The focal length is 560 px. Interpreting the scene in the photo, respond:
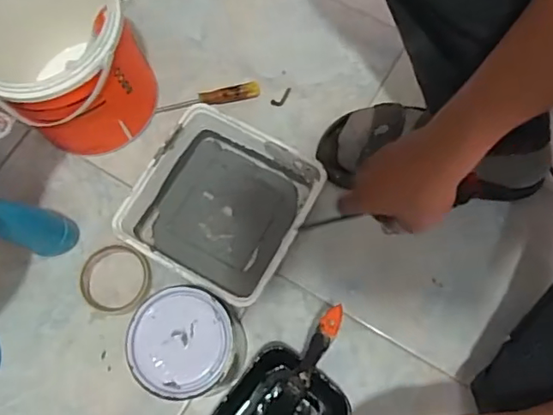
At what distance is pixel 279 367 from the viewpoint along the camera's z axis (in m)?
0.675

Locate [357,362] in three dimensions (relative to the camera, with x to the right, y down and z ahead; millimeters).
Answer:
(95, 182, 679)

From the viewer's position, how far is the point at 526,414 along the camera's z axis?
1.516 ft

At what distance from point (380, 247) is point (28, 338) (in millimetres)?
448

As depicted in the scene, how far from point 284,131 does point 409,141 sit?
0.305m

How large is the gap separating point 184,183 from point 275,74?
0.672ft

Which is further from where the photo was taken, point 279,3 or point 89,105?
point 279,3

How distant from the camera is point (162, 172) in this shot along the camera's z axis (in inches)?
27.40

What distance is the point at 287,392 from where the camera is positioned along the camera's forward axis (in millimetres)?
666

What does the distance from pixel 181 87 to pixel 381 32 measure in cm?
29.7

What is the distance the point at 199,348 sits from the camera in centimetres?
56.4

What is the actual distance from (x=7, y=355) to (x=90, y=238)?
16.7 cm

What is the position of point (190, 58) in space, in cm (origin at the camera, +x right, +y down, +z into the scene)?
(-12.5, -21.7, 80.7)

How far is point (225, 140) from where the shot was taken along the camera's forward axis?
752mm

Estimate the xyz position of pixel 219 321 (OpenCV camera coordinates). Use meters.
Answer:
(-0.058, 0.113, 0.571)

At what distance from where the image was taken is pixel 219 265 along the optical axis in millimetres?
700

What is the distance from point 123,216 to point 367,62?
0.396 m

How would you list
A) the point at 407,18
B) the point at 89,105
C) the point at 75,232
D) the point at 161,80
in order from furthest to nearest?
the point at 161,80 → the point at 75,232 → the point at 89,105 → the point at 407,18

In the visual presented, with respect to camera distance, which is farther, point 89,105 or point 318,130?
point 318,130

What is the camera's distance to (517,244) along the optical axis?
27.12 inches

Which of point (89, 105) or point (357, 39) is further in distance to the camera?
point (357, 39)

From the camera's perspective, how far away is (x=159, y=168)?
690mm

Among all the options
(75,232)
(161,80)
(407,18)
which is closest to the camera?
(407,18)
